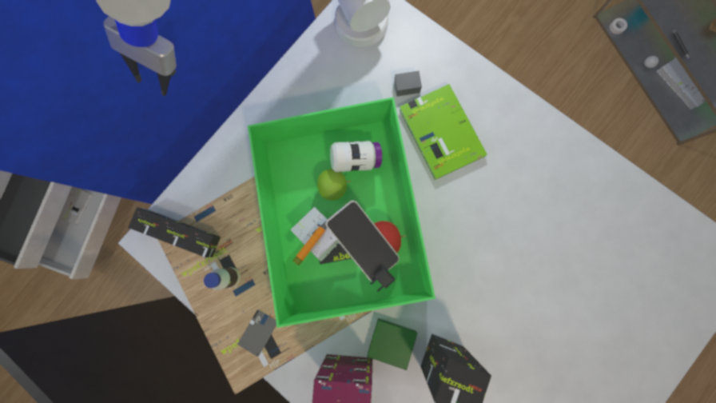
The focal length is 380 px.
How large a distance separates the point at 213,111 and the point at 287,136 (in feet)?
1.786

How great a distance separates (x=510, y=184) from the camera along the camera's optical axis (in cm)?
84.3

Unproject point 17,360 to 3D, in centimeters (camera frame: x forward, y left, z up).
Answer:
(73.1, 65.8, -30.6)

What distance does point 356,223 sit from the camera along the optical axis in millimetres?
733

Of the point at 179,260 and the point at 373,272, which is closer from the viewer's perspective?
the point at 373,272

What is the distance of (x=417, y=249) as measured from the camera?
2.647 ft

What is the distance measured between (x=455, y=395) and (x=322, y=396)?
8.61 inches

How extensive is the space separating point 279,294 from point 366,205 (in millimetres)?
267

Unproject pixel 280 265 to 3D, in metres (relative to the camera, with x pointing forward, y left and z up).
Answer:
(0.803, 0.164, -0.135)

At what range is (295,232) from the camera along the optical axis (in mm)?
784

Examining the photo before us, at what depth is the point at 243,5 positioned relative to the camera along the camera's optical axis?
41.41 inches

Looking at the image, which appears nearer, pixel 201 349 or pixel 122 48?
pixel 122 48

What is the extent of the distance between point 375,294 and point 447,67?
1.794ft

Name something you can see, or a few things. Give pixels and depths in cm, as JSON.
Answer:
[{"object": "box", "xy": [453, 373], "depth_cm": 60.9}, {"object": "book", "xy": [442, 131], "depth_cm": 84.8}, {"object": "block", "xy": [407, 83], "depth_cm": 85.1}]

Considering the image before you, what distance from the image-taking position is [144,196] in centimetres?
126.4

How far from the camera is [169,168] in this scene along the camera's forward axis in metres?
1.273

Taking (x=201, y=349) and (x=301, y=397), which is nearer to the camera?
(x=301, y=397)

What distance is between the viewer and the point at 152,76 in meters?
0.957
